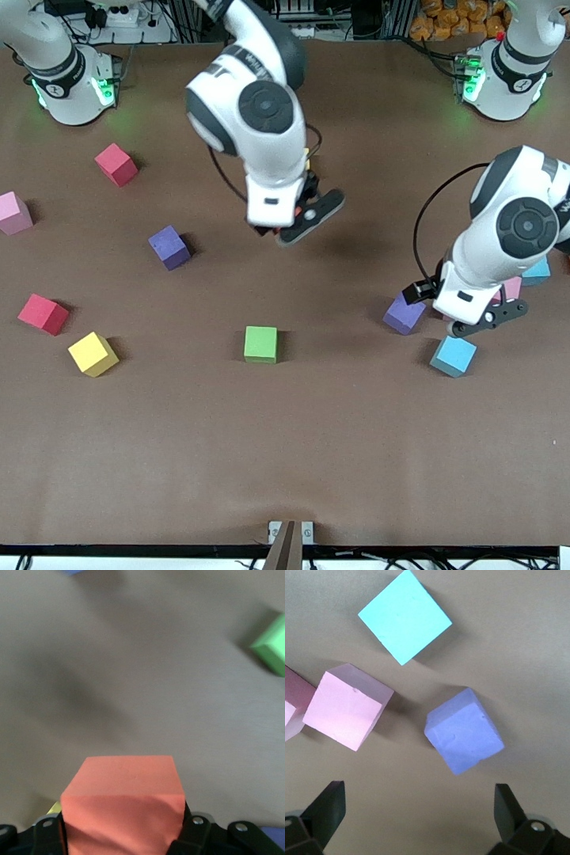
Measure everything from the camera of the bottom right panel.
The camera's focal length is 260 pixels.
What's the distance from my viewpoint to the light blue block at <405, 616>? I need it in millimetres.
221 millimetres
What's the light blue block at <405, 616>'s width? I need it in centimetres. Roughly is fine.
6 centimetres
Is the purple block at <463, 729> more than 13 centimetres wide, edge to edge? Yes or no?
no
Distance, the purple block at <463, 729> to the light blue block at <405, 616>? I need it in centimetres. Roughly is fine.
12 centimetres
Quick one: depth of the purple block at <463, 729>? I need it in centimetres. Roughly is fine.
25 centimetres
